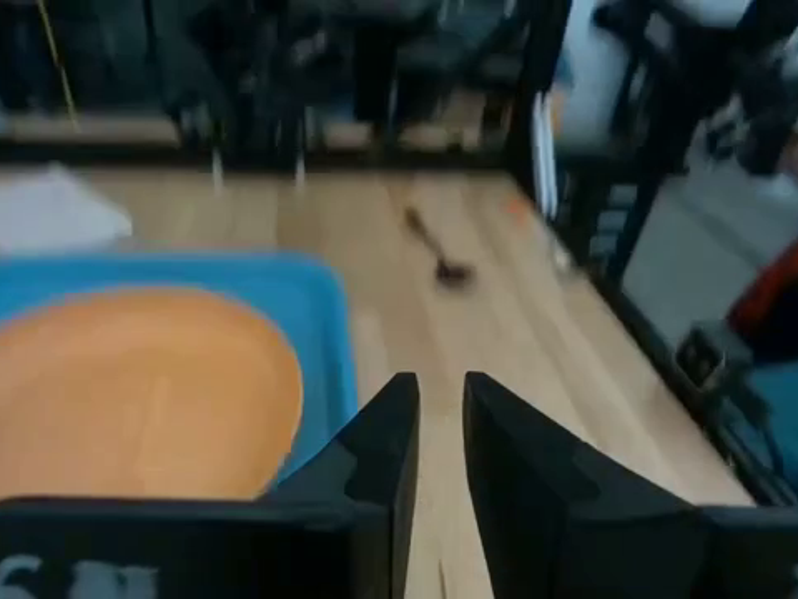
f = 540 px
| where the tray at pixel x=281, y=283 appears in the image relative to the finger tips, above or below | above |
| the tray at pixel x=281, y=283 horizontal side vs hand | left |
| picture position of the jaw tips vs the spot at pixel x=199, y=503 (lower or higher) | higher |
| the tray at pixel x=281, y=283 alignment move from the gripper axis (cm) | 12 left; 11 down |
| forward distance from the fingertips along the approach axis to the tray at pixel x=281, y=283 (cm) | 41 |
